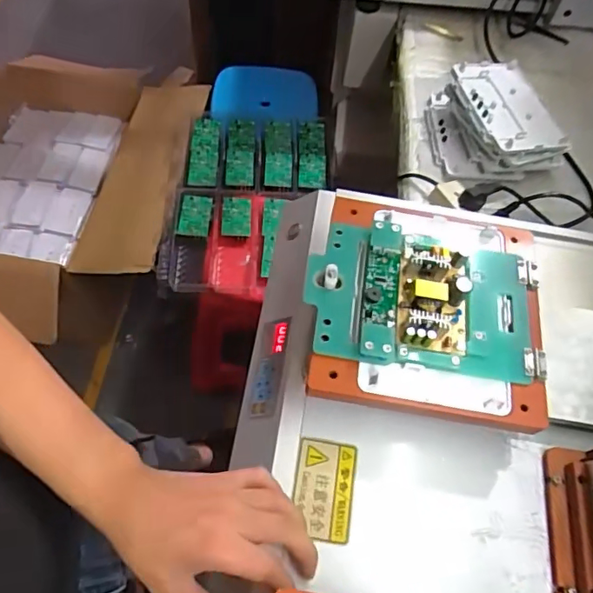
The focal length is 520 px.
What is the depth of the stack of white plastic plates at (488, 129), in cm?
82.9
